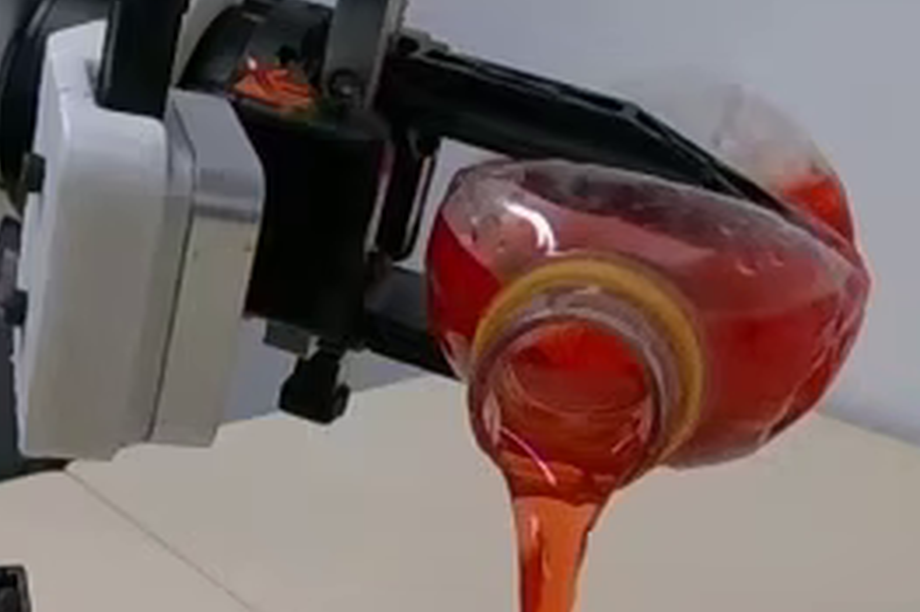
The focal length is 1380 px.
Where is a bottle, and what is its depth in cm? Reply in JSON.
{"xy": [631, 319], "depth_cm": 18.4}
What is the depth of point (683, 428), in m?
0.190
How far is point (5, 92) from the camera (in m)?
0.243
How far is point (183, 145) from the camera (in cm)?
19.6
